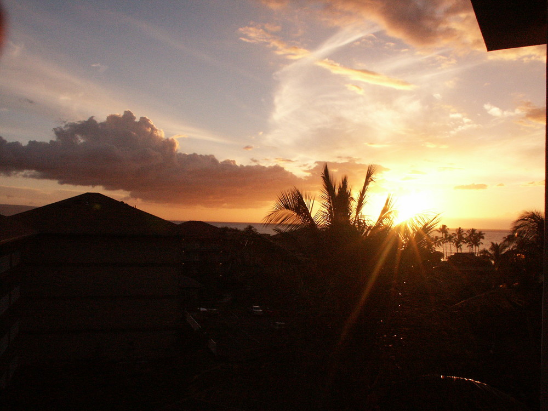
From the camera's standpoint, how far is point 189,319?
1828 cm

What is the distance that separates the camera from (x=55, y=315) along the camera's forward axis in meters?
12.7

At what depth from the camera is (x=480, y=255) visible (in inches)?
910

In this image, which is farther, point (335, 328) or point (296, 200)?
point (296, 200)

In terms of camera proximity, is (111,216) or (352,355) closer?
(352,355)

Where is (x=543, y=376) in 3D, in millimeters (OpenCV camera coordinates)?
(1495, 949, 2066)

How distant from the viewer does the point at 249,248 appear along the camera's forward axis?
7664mm

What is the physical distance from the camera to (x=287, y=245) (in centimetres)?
785

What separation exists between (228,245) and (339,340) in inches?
128

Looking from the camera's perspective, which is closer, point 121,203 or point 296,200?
point 296,200

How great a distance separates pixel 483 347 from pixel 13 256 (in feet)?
38.2

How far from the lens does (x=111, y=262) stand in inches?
516

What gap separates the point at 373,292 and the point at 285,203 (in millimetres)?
2532

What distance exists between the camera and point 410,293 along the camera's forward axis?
6.77 metres

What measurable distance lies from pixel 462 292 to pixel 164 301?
9767mm

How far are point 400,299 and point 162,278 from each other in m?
9.41

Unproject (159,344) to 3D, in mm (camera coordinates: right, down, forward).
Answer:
(-4122, 4987, 13391)

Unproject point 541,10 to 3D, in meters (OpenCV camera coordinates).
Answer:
(2.33, -1.70, 3.25)

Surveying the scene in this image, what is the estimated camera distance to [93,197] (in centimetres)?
1402

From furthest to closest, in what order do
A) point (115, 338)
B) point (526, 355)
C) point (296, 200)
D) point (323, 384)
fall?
point (115, 338) → point (526, 355) → point (296, 200) → point (323, 384)

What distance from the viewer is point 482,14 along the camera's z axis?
3383 millimetres

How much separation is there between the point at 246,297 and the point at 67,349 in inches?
777

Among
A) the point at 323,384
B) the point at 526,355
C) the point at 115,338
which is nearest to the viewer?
the point at 323,384
